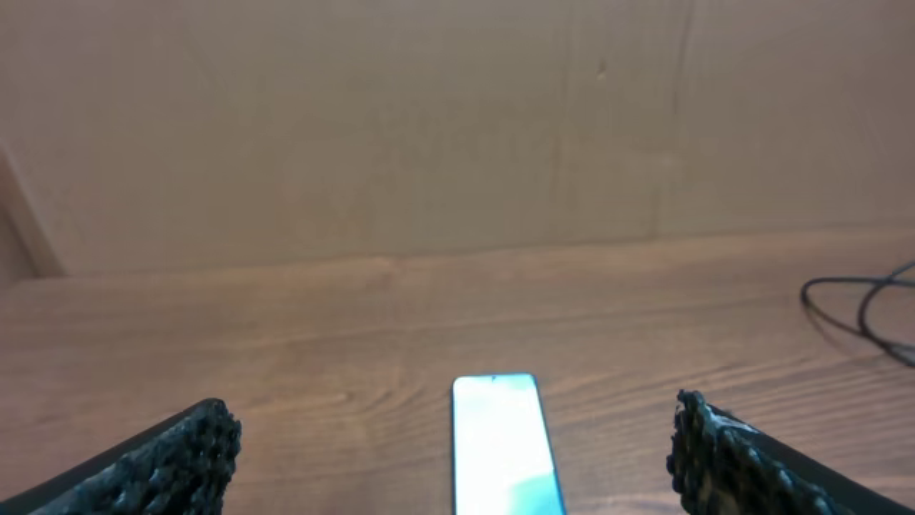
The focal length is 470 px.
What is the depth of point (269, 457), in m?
0.369
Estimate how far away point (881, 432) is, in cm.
36.5
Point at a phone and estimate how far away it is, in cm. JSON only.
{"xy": [499, 444], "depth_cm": 36.1}
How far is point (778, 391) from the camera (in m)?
0.407
